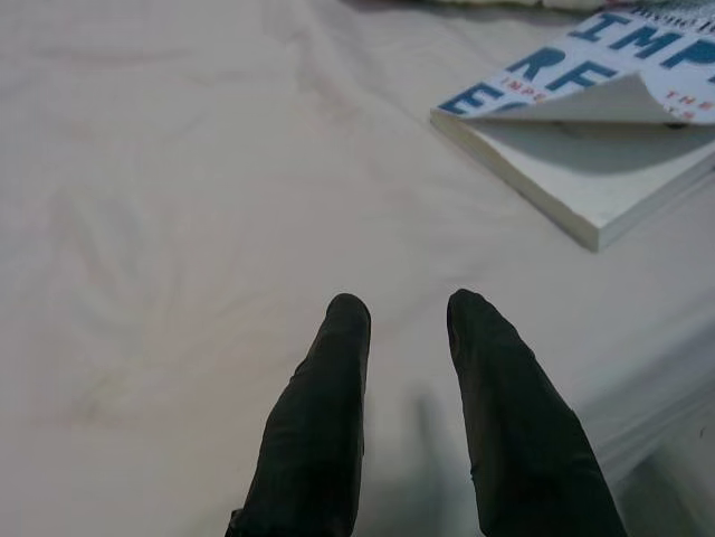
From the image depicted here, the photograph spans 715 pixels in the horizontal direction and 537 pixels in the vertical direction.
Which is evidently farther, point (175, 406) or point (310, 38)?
point (310, 38)

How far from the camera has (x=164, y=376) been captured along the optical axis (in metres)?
0.229

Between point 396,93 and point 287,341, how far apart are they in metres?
0.198

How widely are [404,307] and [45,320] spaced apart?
203 mm

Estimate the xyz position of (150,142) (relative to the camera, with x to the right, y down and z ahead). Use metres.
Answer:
(-0.155, -0.094, 0.337)

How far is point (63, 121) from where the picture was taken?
1.214 ft

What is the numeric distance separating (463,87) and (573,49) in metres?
0.078

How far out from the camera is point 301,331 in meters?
0.234

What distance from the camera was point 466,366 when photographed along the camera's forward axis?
0.085 m

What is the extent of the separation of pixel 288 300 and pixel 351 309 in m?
0.152

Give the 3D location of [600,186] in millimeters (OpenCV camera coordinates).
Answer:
(132, -45, 249)

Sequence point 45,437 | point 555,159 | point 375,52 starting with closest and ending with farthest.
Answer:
point 45,437
point 555,159
point 375,52

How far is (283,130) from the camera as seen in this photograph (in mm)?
323

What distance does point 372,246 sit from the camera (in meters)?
0.258

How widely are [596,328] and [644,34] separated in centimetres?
21.7

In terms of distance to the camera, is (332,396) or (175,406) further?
(175,406)

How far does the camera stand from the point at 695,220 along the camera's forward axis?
0.789 ft

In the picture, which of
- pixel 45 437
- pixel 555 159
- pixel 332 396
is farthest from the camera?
pixel 555 159

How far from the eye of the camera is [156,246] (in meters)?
0.278

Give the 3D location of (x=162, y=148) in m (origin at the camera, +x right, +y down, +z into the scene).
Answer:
(-0.144, -0.088, 0.331)

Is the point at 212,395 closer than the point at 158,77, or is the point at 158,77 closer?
the point at 212,395

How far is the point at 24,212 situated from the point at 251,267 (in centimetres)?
18.2

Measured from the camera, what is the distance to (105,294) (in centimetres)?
26.2
